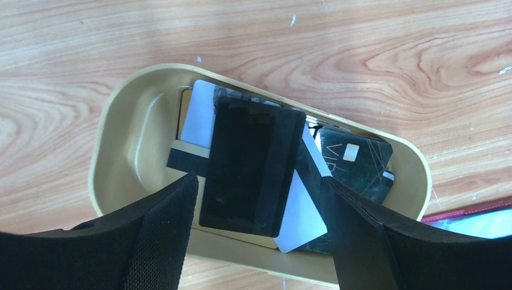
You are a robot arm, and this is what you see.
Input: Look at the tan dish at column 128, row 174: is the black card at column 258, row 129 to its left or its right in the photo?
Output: right
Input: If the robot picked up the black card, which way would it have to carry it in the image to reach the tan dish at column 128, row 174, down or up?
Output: down
